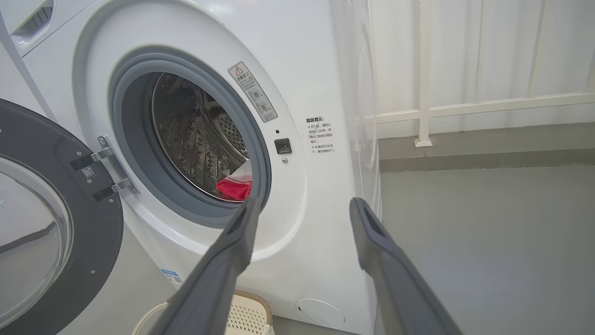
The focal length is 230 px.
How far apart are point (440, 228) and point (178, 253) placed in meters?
0.732

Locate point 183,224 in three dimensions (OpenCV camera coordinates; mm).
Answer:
(-245, 124, 485)

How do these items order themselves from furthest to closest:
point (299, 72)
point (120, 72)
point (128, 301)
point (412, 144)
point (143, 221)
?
point (412, 144) > point (128, 301) > point (143, 221) > point (120, 72) > point (299, 72)

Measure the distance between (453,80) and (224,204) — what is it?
3.097ft

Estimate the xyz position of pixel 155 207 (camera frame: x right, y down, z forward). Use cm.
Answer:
(-30.6, 8.8, 48.3)

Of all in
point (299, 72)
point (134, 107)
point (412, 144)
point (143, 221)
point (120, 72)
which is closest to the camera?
point (299, 72)

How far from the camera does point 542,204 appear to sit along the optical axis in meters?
0.660

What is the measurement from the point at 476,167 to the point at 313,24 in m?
1.037

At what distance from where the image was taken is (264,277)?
45.2 centimetres

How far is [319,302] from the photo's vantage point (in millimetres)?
428

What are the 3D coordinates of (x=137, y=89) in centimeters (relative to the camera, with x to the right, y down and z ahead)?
(-26.3, -12.9, 36.4)

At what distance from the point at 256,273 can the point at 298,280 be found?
9.2 cm

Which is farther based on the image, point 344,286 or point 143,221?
point 143,221

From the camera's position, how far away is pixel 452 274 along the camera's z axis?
53.6 cm

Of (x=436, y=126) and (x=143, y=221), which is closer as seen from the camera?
(x=143, y=221)

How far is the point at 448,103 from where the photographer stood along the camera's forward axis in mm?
894

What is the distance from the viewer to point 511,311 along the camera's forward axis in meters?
0.430

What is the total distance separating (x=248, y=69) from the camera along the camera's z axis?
10.54 inches

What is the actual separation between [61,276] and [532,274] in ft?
3.153

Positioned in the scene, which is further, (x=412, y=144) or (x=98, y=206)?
(x=412, y=144)

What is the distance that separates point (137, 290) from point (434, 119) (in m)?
1.326

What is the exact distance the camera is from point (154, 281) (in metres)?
0.744

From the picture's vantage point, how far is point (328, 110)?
0.245 meters
